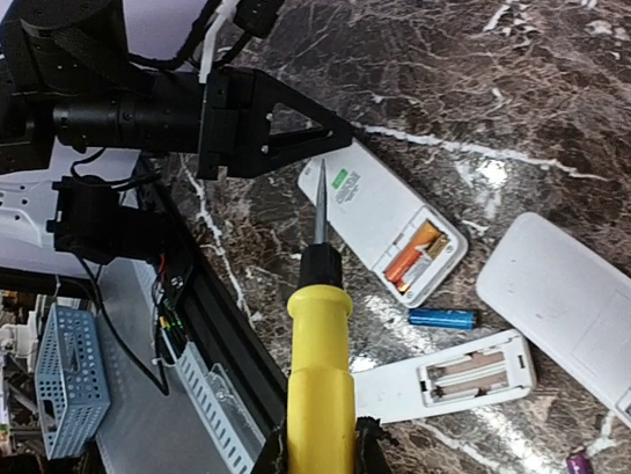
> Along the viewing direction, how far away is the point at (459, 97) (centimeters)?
Roughly 23.9 centimeters.
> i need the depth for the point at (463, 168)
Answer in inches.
9.1 inches.
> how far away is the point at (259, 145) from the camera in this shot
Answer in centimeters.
Close to 24.2 centimeters.
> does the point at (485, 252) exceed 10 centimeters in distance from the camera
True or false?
true
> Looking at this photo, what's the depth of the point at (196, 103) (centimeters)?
Maybe 23.0 centimeters.
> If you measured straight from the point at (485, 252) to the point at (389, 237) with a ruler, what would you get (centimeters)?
Estimated: 5.9 centimeters.
